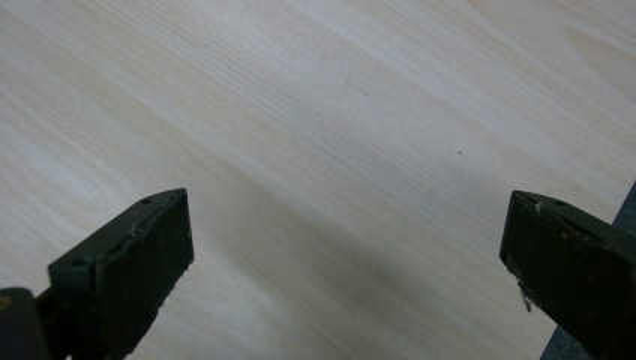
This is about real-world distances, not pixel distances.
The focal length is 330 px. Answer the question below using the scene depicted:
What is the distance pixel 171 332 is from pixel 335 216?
0.084m

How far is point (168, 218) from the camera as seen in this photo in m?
0.079

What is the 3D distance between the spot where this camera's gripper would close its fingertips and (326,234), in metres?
0.035

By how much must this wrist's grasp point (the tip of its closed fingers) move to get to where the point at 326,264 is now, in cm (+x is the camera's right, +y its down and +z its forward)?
(-0.5, 3.0, 2.7)

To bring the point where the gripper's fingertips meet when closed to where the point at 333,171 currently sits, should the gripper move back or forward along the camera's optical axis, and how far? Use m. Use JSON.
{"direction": "forward", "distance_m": 0.034}

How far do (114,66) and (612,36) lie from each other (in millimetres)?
240

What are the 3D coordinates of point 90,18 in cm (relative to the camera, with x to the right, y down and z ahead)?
(-11.2, -7.9, 15.9)

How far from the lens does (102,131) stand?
0.491 ft

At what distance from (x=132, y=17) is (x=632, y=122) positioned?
24.3 centimetres

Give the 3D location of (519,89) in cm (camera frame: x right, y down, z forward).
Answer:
(9.6, -4.3, 15.3)

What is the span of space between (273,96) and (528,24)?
129 millimetres

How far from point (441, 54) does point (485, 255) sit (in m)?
0.095

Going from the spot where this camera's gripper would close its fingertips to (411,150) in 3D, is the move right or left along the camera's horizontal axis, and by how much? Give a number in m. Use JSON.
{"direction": "right", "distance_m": 0.034}

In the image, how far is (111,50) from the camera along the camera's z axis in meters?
0.156

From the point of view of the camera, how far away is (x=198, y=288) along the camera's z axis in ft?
0.453

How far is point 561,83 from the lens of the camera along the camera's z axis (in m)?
0.153

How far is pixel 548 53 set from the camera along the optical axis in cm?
15.6

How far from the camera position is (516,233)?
0.282 feet

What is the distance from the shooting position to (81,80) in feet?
0.504

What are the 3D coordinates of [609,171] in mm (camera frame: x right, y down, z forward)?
(132, -4, 147)

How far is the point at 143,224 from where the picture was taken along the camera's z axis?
7.0 centimetres

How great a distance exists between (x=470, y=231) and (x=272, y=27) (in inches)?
5.20
